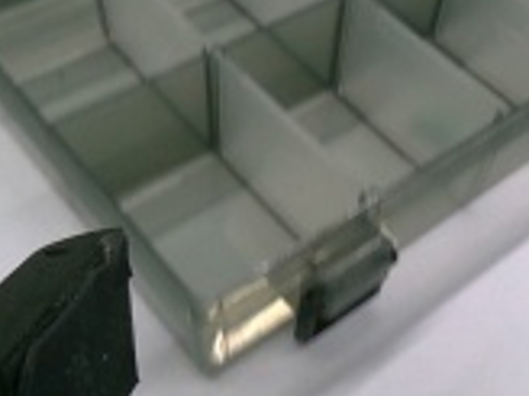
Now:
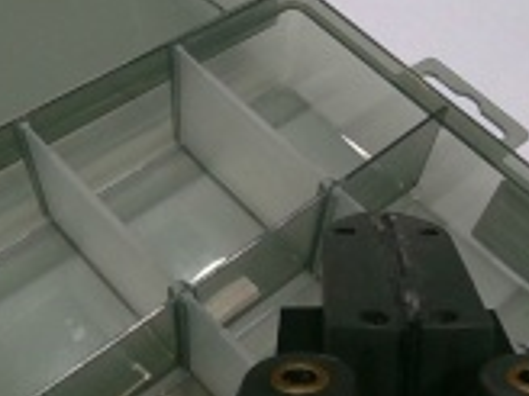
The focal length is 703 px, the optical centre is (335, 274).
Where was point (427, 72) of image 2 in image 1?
out of view
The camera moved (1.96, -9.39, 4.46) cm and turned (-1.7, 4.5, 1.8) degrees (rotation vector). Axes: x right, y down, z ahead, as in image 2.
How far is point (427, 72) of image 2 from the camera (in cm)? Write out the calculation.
Match in image 1: out of view, so can't triangulate
Estimated depth ≈ 22.0 cm
